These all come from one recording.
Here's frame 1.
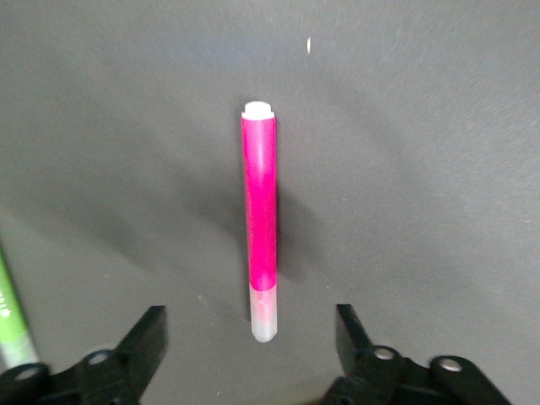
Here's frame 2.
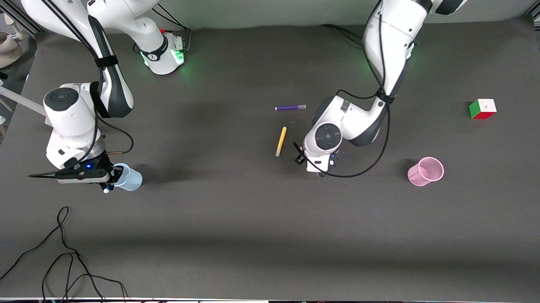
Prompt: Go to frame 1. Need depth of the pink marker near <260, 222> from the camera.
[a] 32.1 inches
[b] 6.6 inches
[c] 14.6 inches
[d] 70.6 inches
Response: b

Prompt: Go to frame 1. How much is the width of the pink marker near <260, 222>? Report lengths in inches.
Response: 0.6 inches

